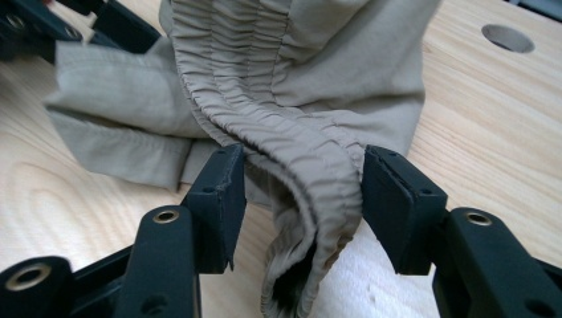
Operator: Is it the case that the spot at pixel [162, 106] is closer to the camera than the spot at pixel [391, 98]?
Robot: Yes
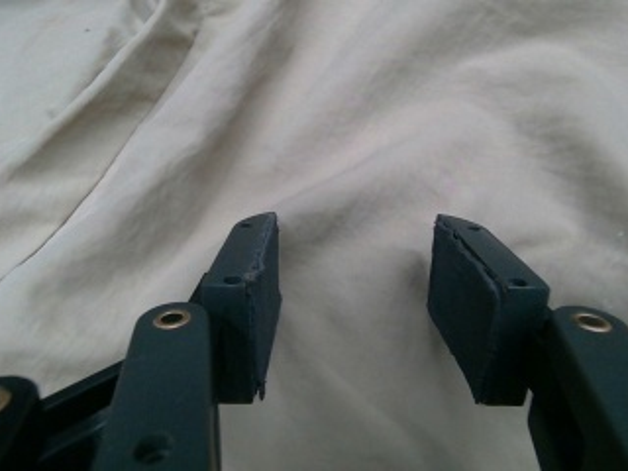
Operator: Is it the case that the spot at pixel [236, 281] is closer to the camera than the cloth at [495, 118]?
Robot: Yes
